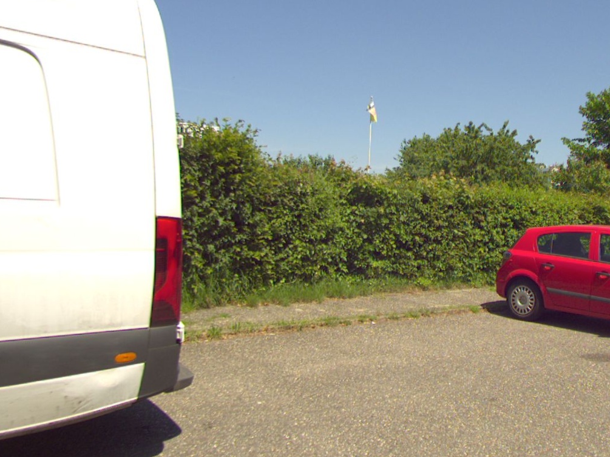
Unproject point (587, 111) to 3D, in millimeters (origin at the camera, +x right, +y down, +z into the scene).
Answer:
(17251, -6931, 35050)

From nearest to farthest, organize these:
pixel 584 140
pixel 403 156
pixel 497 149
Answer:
pixel 497 149 < pixel 584 140 < pixel 403 156

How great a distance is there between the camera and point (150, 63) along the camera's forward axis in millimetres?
3386

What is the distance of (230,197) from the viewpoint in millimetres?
8293

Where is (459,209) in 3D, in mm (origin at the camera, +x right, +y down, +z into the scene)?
(3027, -365, 11485)

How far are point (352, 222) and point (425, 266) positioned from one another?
5.59ft

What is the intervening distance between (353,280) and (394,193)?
1626 millimetres

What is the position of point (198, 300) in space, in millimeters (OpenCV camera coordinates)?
(-1373, 922, 8169)

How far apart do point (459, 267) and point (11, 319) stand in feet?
31.0

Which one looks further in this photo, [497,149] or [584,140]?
[584,140]

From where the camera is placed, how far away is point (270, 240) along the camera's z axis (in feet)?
30.1

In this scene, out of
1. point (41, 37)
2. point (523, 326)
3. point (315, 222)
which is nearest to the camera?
point (41, 37)

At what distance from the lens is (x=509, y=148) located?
27203 millimetres

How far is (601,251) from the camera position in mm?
7848

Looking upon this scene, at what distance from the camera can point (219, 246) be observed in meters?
8.53

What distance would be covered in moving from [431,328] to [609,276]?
252cm

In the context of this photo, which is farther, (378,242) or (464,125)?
(464,125)

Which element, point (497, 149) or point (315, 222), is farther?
point (497, 149)

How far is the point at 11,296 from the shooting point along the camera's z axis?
2.98 meters

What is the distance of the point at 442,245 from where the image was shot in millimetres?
11188

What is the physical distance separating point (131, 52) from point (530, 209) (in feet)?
35.5

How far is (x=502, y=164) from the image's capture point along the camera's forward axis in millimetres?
26924

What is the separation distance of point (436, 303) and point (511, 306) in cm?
116
